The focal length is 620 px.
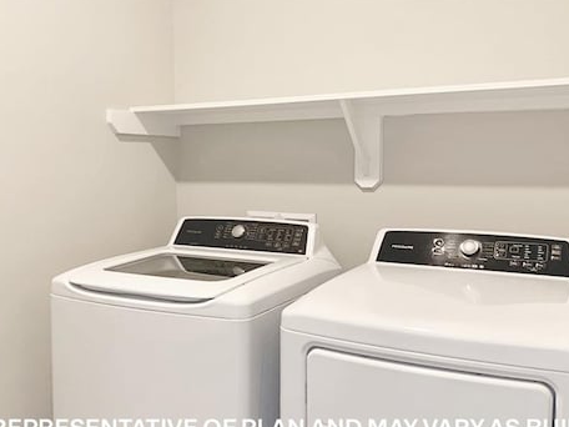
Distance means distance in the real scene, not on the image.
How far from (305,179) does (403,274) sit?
619 millimetres

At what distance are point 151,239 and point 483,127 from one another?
1.16 metres

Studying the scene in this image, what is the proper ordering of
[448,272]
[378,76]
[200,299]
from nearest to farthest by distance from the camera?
[200,299] < [448,272] < [378,76]

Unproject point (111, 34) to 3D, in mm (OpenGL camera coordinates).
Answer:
(-554, 574, -1979)

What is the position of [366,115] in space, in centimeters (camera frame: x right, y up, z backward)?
(26, 31, -197)

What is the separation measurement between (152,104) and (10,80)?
24.0 inches

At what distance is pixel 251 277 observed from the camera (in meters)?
1.51

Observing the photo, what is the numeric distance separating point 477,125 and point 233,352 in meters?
1.03

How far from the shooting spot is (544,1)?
5.80ft

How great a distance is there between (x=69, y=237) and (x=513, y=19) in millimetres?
1443

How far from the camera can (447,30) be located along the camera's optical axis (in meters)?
1.89

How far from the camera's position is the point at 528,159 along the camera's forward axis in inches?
71.3

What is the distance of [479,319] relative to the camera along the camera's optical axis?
1.20m

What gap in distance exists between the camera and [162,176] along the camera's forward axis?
89.0 inches

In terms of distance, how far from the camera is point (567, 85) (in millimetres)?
1501

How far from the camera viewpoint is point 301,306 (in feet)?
4.27

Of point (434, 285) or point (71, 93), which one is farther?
point (71, 93)

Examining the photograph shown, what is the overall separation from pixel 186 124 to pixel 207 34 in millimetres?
333

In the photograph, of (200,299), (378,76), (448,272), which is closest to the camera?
(200,299)

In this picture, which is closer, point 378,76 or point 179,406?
point 179,406

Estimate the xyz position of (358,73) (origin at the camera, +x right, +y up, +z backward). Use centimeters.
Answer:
(24, 45, -202)

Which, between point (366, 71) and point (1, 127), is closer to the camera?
point (1, 127)

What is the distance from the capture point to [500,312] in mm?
1237
